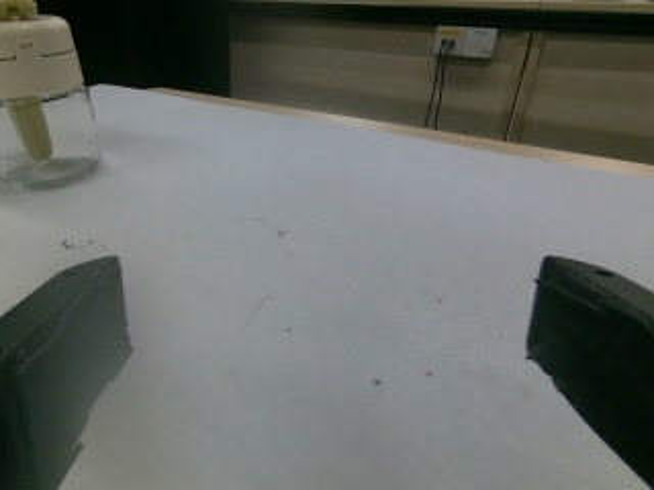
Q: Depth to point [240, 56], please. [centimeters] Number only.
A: 164.0
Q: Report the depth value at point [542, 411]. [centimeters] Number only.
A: 17.2
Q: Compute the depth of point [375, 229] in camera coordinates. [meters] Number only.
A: 0.283
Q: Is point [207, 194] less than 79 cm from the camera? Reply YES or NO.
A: YES
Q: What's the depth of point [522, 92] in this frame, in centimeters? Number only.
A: 136.3
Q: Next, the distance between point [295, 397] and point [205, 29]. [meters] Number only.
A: 1.327
